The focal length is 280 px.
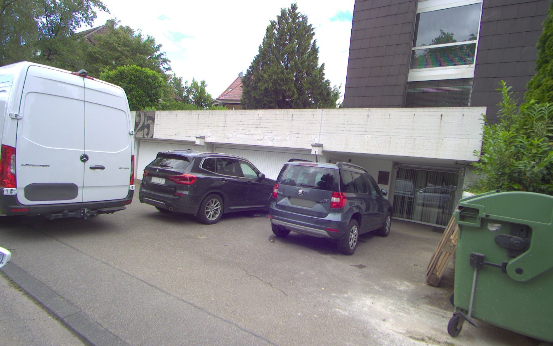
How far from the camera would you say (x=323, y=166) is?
32.3 feet

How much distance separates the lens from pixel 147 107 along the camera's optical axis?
50.3ft

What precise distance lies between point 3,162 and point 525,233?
621 cm

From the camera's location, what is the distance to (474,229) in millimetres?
2706

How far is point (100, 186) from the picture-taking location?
494 centimetres

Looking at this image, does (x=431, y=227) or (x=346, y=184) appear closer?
(x=346, y=184)

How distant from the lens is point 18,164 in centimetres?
404

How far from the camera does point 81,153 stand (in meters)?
4.66

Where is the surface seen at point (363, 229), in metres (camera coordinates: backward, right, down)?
(-5.91, 1.78, 0.96)

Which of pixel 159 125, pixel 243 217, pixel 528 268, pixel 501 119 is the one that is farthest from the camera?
pixel 159 125

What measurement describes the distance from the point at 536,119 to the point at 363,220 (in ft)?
9.98

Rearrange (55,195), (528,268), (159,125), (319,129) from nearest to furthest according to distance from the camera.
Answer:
(528,268)
(55,195)
(319,129)
(159,125)

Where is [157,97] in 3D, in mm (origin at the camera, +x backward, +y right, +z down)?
(-15693, -6642, -4430)

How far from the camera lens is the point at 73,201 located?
4635mm

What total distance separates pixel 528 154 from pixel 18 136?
716 cm

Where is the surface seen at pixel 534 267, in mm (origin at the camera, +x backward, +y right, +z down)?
(-2381, 2154, 696)

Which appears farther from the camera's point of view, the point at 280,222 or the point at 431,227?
the point at 431,227

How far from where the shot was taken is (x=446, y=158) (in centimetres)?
751

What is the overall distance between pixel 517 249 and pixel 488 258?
24 cm

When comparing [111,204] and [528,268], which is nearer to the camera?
[528,268]

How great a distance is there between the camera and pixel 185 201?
6090mm

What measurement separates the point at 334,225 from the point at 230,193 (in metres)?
3.07

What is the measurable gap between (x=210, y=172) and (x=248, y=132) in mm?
4508
